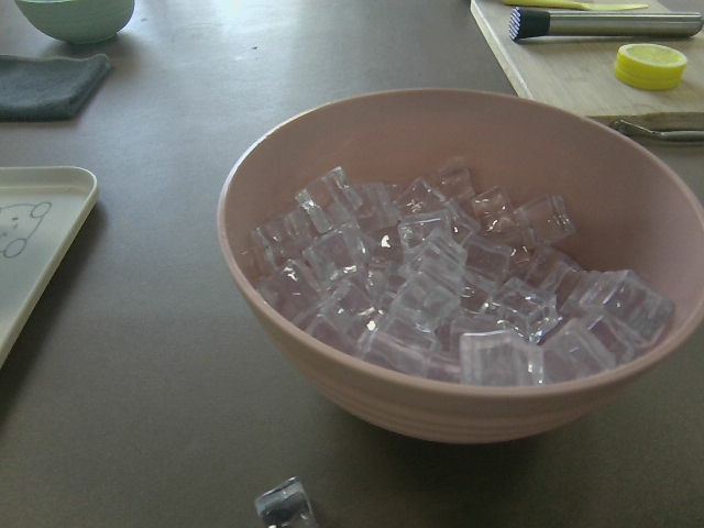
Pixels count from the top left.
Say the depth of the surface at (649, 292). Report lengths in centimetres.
The camera is 19.9cm from the surface at (649, 292).

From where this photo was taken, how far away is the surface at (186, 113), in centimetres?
About 48.0cm.

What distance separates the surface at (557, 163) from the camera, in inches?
Roughly 10.8in from the viewpoint.

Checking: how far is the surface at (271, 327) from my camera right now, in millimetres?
Somewhere near 175mm.

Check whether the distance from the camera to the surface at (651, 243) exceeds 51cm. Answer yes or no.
no

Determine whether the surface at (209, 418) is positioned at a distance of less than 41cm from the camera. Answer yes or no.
yes

